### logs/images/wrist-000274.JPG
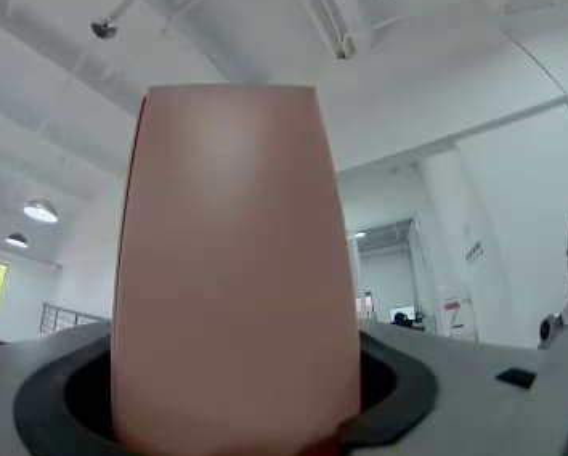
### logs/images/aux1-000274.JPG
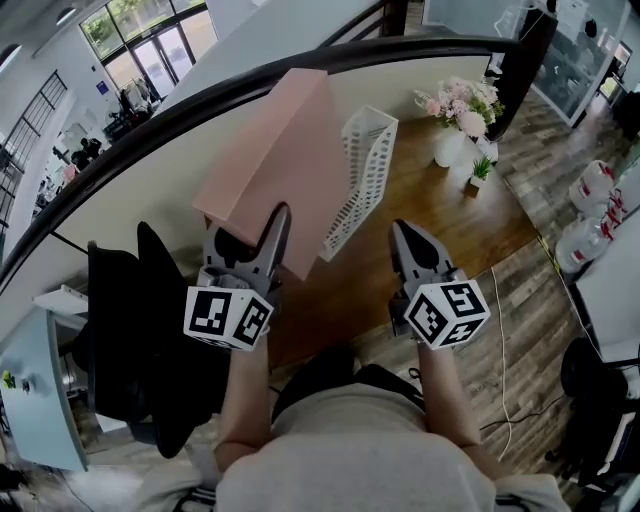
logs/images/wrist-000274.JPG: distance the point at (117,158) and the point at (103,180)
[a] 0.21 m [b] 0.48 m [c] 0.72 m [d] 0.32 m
c

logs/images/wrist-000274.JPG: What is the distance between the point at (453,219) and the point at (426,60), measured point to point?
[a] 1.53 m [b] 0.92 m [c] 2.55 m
a

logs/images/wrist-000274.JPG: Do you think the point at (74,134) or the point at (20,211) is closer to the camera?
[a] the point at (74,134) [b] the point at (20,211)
a

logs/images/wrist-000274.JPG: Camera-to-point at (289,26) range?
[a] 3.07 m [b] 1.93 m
b

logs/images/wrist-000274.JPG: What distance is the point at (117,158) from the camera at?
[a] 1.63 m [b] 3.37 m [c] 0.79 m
b

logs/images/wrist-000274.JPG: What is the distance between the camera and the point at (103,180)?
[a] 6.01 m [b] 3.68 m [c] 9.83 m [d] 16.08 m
b

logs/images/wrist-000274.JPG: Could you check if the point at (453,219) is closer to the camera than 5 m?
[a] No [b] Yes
b

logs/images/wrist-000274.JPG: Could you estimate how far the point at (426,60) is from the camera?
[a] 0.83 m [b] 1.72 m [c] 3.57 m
b

